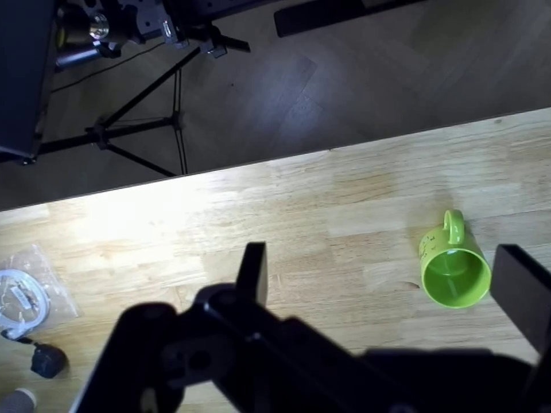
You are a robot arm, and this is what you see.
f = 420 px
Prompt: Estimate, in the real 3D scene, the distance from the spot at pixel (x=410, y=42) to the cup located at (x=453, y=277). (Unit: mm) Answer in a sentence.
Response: The spot at pixel (x=410, y=42) and the cup located at (x=453, y=277) are 861 millimeters apart.

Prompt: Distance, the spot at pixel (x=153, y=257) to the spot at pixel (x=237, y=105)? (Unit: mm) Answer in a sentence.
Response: In the real scene, the spot at pixel (x=153, y=257) and the spot at pixel (x=237, y=105) are separated by 772 millimeters, point to point.

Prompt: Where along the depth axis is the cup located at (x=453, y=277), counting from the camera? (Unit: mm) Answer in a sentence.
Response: The distance from the camera to the cup located at (x=453, y=277) is 604 millimeters.

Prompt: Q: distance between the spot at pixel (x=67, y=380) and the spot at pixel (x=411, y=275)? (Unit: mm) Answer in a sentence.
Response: The Euclidean distance from the spot at pixel (x=67, y=380) to the spot at pixel (x=411, y=275) measures 745 millimeters.

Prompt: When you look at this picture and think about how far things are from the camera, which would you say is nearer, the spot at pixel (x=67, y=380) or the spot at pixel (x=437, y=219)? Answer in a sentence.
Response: Between the spot at pixel (x=67, y=380) and the spot at pixel (x=437, y=219), the lens is nearest to the spot at pixel (x=437, y=219).

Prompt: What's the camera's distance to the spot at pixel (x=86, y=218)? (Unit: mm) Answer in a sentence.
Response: From where the picture was taken, the spot at pixel (x=86, y=218) is about 777 millimeters away.

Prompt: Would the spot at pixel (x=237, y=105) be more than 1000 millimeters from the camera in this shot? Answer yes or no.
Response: Yes.

